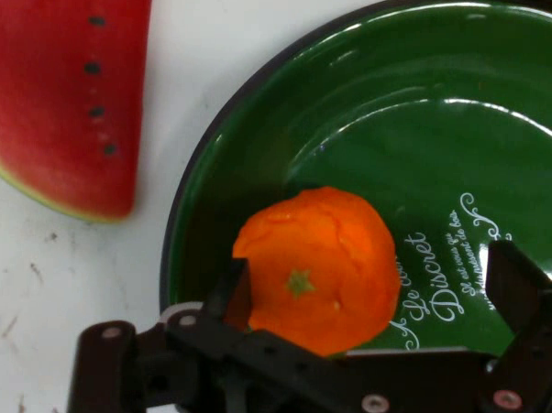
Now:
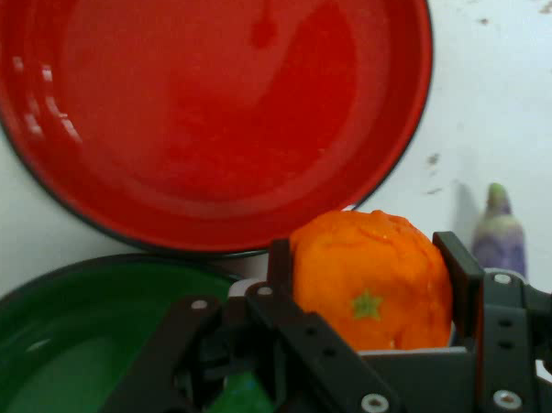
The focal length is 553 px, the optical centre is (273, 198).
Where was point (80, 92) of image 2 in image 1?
out of view
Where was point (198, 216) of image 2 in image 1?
out of view
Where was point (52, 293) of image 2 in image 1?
[381, 37]
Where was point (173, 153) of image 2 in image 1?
out of view
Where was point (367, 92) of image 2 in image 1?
out of view
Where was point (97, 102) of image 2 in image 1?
out of view
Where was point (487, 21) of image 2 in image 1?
out of view
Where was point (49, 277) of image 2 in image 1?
[385, 10]
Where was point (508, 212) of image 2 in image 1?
out of view
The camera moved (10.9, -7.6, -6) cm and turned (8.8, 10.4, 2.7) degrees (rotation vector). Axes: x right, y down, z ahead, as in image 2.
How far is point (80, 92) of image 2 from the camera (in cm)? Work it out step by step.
In image 1: out of view, so can't triangulate
Depth by eye ≈ 31.3 cm
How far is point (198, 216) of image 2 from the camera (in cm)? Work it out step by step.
In image 1: out of view, so can't triangulate
Depth by eye ≈ 31.0 cm
